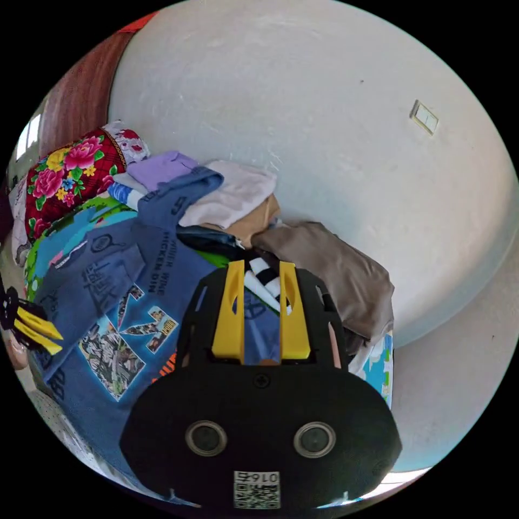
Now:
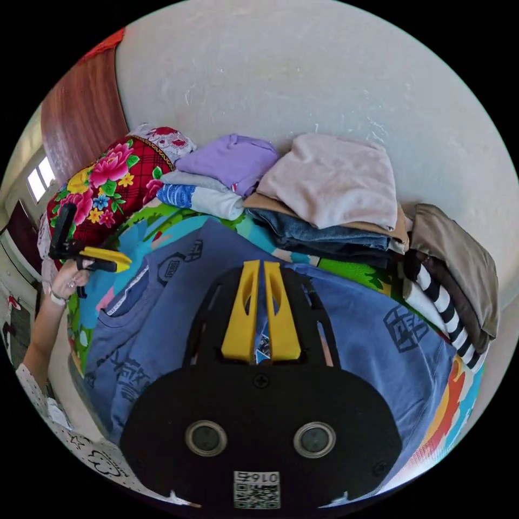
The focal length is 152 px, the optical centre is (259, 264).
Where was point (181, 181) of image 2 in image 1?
[125, 183]
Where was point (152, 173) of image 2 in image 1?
[110, 170]
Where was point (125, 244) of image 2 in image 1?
[77, 222]
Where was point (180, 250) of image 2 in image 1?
[110, 232]
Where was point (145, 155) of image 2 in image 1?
[109, 153]
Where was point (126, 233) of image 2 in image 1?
[79, 214]
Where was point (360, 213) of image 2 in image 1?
[207, 217]
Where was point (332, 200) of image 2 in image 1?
[192, 208]
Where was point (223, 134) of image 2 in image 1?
[169, 149]
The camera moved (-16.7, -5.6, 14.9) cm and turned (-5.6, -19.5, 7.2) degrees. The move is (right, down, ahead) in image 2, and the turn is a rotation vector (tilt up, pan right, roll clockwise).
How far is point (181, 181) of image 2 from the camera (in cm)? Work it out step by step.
Same point in image 1: (125, 183)
Lens distortion: too large to triangulate
Depth ≈ 36.9 cm
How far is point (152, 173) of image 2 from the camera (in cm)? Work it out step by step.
Same point in image 1: (110, 170)
Lens distortion: too large to triangulate
Depth ≈ 44.6 cm
